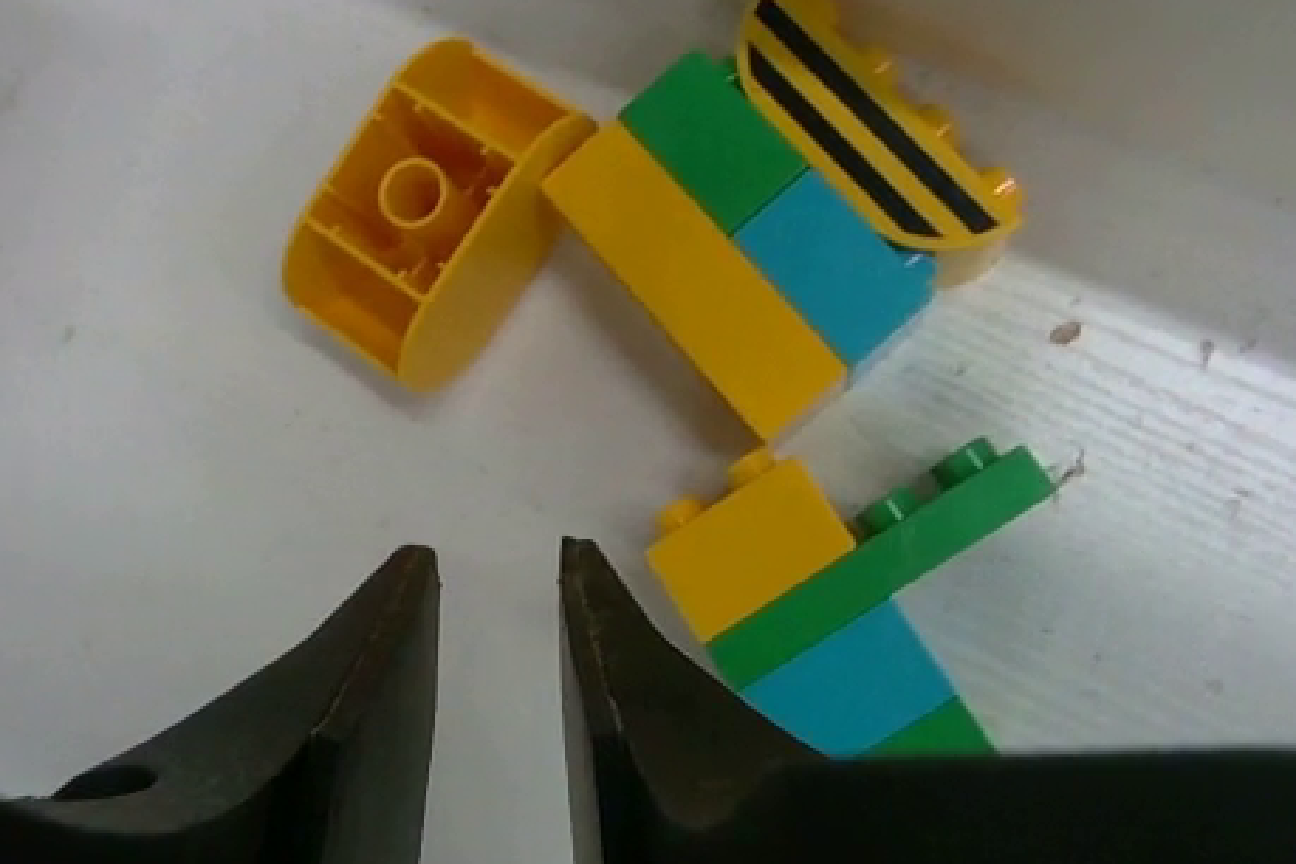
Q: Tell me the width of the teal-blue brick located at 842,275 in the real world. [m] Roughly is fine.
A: 0.02
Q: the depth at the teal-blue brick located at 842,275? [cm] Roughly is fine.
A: 19
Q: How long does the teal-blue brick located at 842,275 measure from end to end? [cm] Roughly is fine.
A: 3
